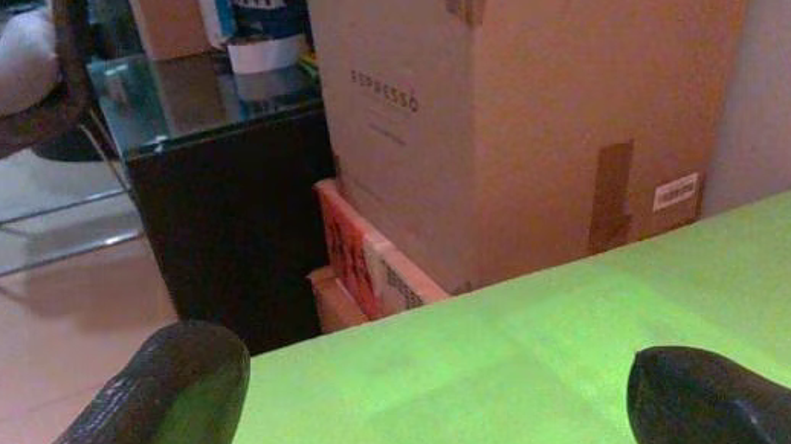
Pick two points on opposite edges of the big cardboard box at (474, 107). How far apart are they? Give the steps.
Physical size ≈ 43.1 cm
Opposite edges: (327, 107), (721, 107)
Size in the image = 721 − 327 = 394 px
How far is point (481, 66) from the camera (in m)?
0.467
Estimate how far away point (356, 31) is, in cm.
61.9
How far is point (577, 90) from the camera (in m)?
0.519
